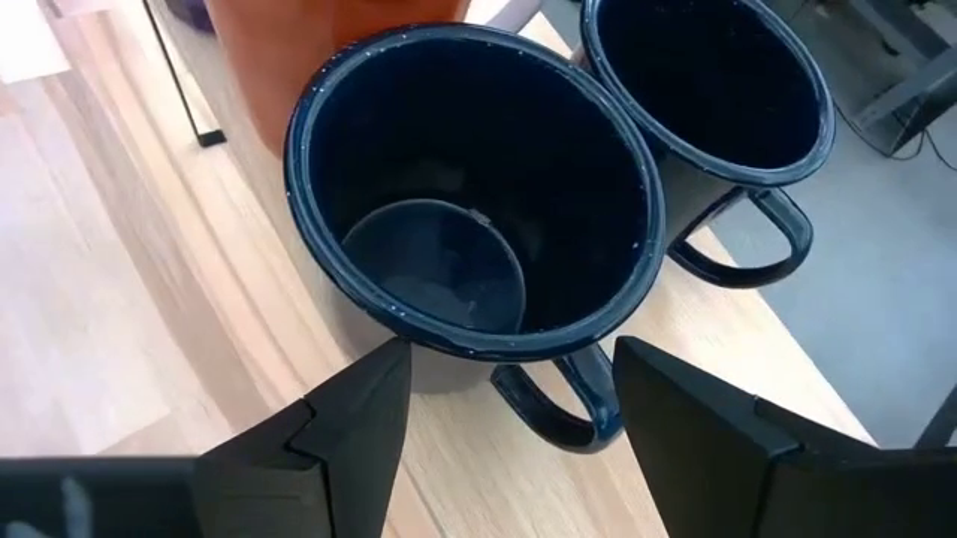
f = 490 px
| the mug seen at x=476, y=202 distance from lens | 20.5 cm |
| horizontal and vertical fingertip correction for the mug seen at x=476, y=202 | left by 1.1 cm, up by 1.1 cm |
